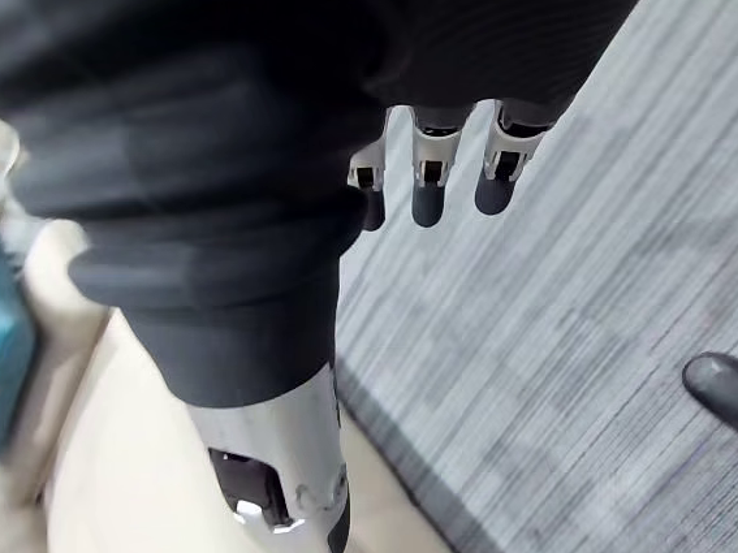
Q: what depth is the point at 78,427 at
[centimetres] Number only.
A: 81.0
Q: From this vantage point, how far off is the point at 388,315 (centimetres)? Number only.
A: 79.7
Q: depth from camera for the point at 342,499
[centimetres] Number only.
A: 7.9
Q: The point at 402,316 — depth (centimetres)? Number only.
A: 76.8
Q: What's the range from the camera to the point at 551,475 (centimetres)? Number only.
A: 53.9
